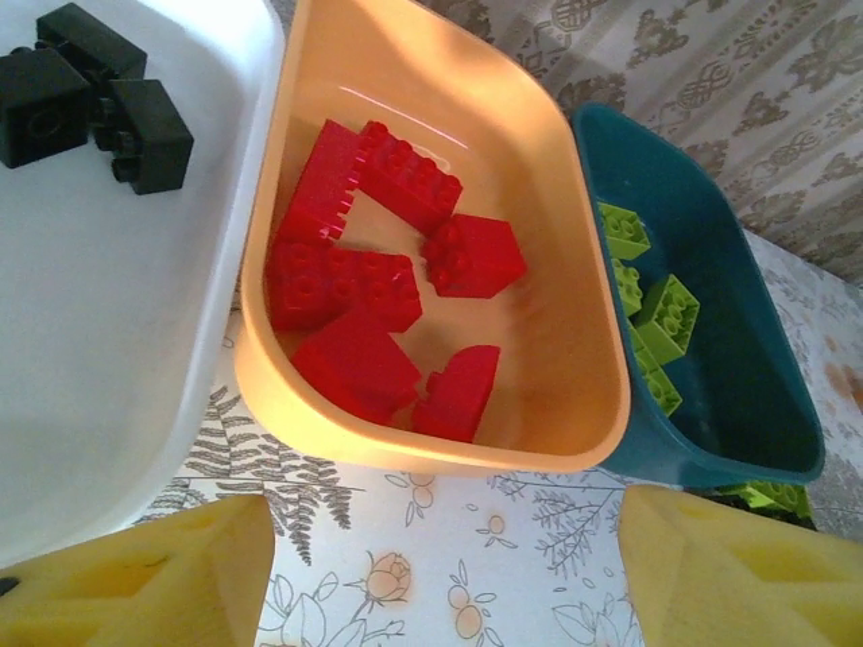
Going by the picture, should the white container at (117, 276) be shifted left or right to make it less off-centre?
right

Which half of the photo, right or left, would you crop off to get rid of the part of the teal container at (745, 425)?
right

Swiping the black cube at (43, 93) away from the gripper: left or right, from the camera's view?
left

